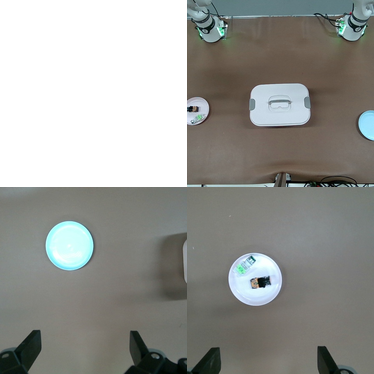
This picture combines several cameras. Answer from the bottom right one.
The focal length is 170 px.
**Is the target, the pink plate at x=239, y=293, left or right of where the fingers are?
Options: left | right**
left

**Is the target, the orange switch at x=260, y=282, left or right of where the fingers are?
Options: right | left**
left

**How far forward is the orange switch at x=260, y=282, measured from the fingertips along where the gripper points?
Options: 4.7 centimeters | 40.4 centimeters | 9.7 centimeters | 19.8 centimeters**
40.4 centimeters

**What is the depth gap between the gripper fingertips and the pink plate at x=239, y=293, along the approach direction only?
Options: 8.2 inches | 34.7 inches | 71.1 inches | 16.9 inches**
16.9 inches

